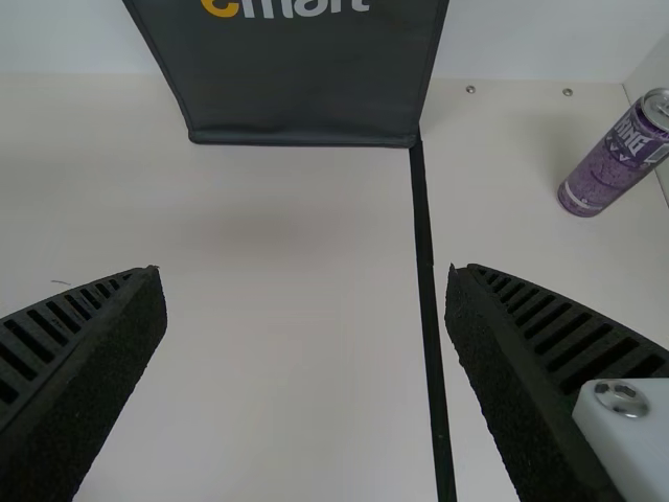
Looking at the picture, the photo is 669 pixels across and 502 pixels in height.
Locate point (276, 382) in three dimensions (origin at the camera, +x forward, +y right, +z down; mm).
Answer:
(415, -60, 133)

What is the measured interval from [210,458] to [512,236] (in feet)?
1.329

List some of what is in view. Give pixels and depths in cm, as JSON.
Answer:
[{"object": "purple can", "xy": [616, 158], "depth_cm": 41.0}]

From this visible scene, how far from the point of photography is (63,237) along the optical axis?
0.479 m

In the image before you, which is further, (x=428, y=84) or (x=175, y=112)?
(x=175, y=112)

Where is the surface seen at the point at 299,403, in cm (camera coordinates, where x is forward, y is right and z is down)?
(40.6, -3.6, 15.1)

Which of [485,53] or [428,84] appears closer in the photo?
[428,84]

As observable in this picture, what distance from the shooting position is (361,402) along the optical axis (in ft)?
1.337

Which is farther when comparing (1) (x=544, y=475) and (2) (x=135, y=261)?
(2) (x=135, y=261)

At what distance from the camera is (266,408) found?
40.4 centimetres

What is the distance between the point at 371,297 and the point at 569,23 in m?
0.432

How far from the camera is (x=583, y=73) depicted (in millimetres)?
584

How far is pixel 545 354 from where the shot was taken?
77mm

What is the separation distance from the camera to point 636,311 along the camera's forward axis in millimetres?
452

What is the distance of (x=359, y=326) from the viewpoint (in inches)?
17.31

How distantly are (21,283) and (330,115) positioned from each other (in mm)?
404

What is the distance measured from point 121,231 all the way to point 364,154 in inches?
12.31

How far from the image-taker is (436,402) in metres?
0.408
